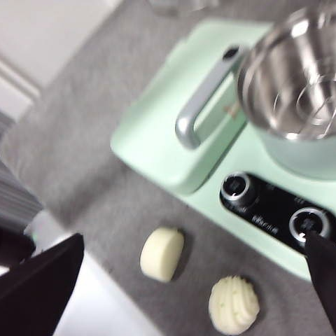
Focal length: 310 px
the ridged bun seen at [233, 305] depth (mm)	330
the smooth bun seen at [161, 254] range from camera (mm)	384
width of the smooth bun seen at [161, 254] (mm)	49
